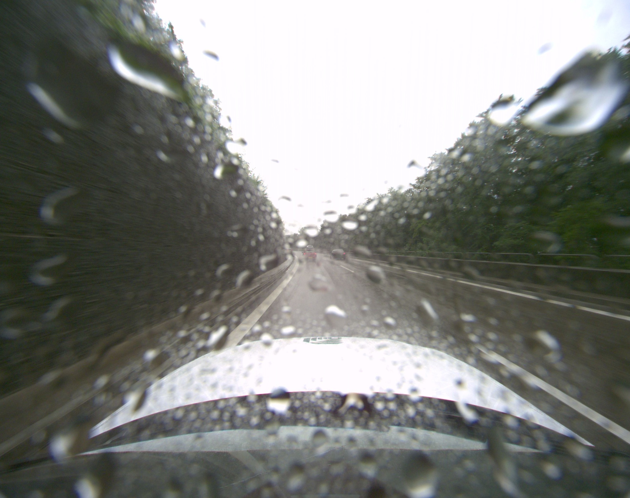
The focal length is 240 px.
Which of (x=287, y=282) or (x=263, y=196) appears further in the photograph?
(x=263, y=196)

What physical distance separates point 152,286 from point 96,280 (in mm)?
1129

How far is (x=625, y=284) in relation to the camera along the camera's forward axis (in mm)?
6163

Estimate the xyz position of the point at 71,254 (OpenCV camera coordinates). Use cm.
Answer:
(-342, 10, 325)

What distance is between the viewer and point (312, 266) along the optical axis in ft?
94.6

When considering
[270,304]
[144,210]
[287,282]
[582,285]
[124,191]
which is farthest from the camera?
[287,282]

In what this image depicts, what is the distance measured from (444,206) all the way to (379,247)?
66.6ft

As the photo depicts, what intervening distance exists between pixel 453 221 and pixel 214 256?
31350 millimetres

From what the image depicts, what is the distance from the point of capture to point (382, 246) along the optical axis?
2096 inches

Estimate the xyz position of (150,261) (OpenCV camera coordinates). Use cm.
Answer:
(-330, 26, 460)

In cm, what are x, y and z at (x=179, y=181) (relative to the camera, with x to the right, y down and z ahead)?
(-396, -186, 670)

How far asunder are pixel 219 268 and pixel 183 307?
249cm

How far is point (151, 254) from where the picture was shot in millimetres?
4693

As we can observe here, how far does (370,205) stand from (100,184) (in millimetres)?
67019

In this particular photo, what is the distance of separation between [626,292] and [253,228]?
14222mm

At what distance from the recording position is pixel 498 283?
9.48 m

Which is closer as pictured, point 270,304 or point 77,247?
point 77,247

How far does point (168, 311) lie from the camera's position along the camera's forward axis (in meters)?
4.81

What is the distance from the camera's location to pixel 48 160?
3.17 metres

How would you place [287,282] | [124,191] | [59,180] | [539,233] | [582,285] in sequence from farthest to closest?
[539,233]
[287,282]
[582,285]
[124,191]
[59,180]

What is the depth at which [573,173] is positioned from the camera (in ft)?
50.1

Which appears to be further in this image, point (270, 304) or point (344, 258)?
point (344, 258)

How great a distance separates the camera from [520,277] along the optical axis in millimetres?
9361
